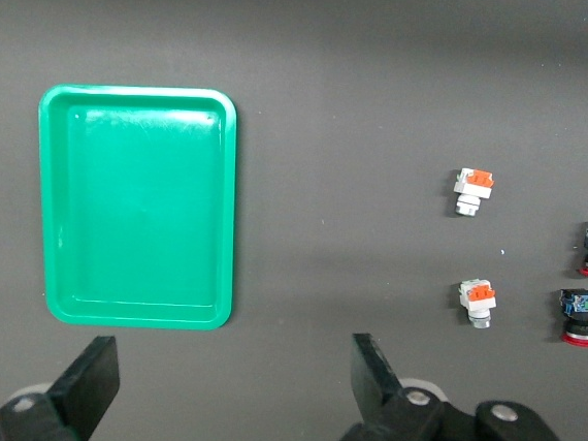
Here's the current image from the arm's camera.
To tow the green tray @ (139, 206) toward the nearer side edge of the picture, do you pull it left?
Yes
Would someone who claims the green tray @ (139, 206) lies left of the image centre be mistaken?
No
